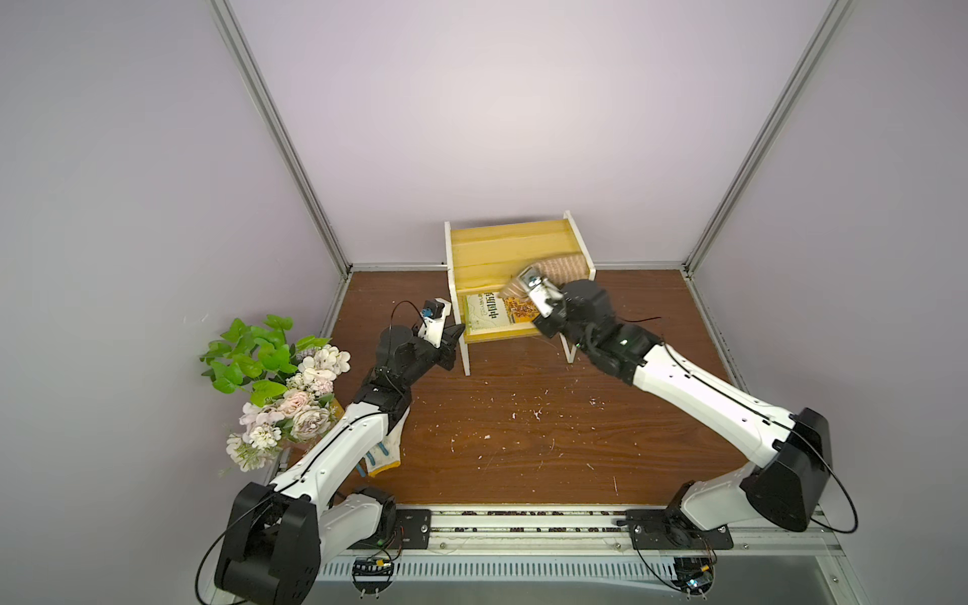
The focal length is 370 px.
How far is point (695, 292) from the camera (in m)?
1.220
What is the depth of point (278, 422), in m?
0.612
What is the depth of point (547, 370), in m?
0.986
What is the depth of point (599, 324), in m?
0.557
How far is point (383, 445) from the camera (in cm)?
85.4
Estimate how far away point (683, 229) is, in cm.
116.3
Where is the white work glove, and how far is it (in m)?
(386, 455), 0.840 m
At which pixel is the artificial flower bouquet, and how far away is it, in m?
(291, 375), 0.662 m
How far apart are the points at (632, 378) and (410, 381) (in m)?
0.384
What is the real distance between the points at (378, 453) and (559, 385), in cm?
47.3
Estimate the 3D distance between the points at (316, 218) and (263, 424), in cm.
67.9
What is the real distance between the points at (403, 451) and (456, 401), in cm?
16.8
